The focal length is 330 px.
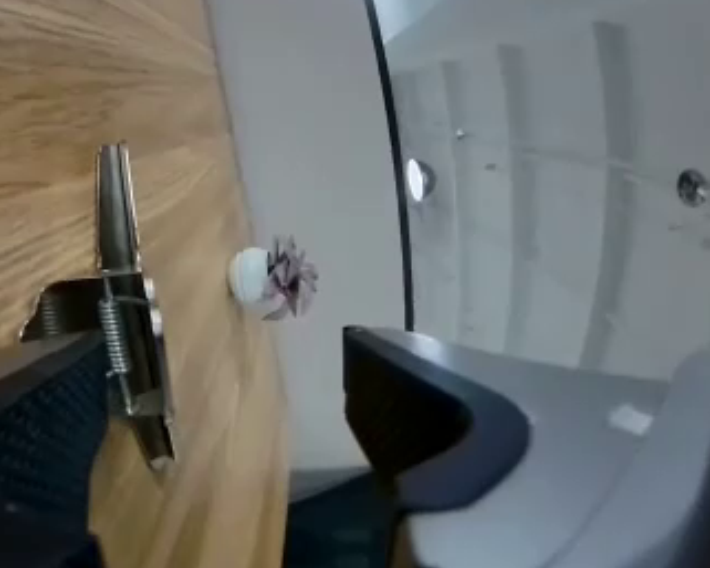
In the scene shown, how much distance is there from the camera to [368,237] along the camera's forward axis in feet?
1.828

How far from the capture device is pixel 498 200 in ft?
16.106

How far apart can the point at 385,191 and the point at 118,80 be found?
43.8cm

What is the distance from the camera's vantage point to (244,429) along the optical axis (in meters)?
0.347

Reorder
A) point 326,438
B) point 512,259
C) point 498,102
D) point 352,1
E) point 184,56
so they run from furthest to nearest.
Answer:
point 512,259, point 498,102, point 326,438, point 352,1, point 184,56

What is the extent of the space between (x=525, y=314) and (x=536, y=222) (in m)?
1.406

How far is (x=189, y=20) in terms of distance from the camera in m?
0.255

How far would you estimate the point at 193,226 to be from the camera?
249 millimetres

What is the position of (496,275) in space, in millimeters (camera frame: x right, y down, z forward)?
(2212, -70, 5522)

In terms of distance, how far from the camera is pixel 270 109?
430 millimetres

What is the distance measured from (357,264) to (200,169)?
1.120 feet

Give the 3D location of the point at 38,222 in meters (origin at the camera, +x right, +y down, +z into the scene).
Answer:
(-0.111, -0.015, 0.085)

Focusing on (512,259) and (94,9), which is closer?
(94,9)

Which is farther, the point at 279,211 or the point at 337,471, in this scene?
the point at 337,471

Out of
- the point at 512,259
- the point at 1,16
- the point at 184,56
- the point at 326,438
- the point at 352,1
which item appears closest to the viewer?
the point at 1,16

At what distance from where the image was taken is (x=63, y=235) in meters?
0.099

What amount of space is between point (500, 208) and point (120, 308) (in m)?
5.414

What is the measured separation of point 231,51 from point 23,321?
46.3cm

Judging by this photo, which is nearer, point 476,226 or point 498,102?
point 498,102

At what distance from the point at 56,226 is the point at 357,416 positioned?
0.125 meters

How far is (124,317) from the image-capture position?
93 mm

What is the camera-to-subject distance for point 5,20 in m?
0.049

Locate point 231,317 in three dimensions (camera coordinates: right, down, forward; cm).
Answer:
(-12.4, 3.9, 34.0)
